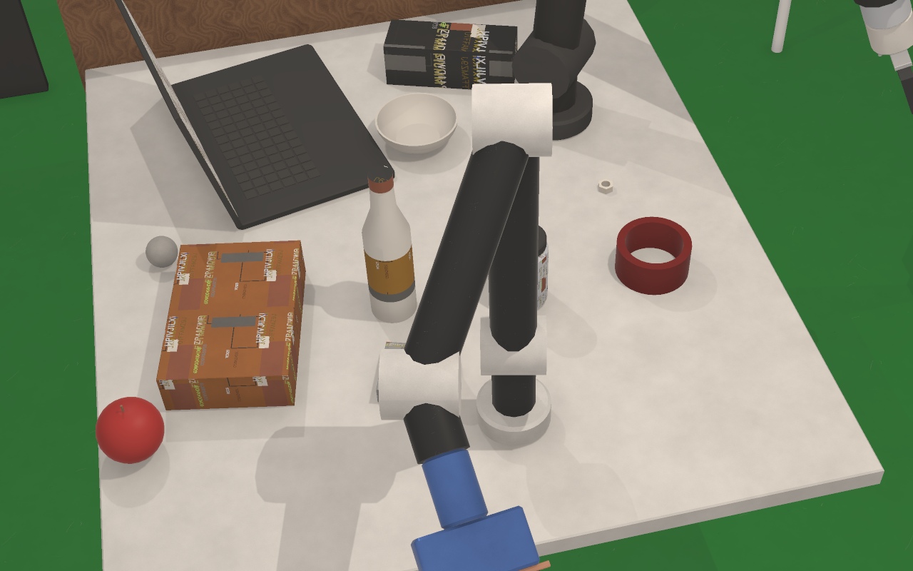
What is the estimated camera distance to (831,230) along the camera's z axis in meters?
2.859

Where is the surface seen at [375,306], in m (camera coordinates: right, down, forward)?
(-0.104, 0.027, 1.654)

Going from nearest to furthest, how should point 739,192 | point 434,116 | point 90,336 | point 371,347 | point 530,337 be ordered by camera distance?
point 530,337 → point 371,347 → point 434,116 → point 90,336 → point 739,192

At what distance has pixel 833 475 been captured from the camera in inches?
58.24

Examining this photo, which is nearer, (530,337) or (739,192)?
(530,337)

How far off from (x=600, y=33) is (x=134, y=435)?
1026 mm

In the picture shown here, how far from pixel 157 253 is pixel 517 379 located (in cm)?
55.6

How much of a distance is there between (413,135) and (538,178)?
0.687 m

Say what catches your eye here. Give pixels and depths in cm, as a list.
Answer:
- nut (603, 184): 182.4 cm
- ball (161, 251): 171.7 cm

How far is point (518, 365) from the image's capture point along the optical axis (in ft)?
4.686

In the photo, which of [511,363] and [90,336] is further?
[90,336]

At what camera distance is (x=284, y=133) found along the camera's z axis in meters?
1.913

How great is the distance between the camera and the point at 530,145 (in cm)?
118.2

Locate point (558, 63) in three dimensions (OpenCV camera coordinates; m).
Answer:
(0.142, -0.310, 1.796)

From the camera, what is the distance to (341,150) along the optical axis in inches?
74.08

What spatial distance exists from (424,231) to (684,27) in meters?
1.843

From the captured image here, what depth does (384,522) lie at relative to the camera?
1.457m

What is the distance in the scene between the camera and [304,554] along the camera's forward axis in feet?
4.698
